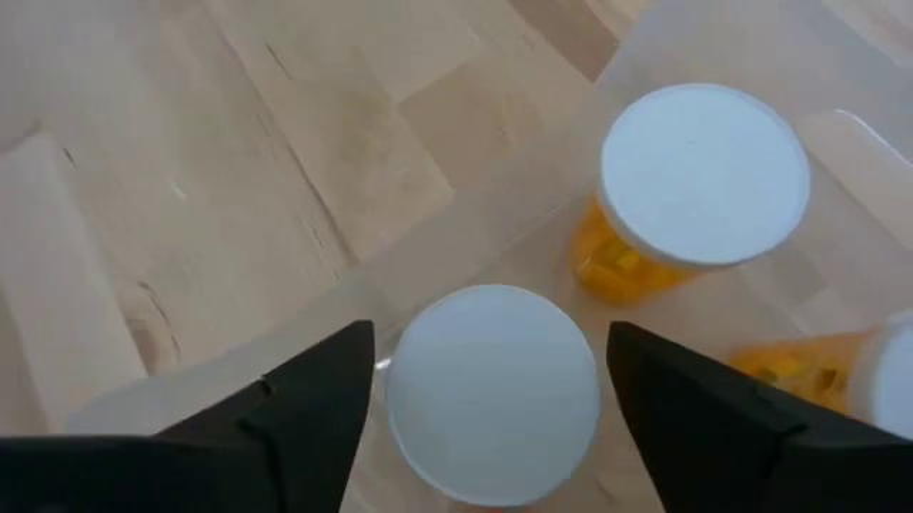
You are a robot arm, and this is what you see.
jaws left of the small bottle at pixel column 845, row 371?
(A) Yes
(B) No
(A) Yes

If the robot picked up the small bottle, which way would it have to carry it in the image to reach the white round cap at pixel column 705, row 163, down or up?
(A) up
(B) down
(A) up

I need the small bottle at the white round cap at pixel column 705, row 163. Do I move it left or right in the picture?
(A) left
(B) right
(A) left

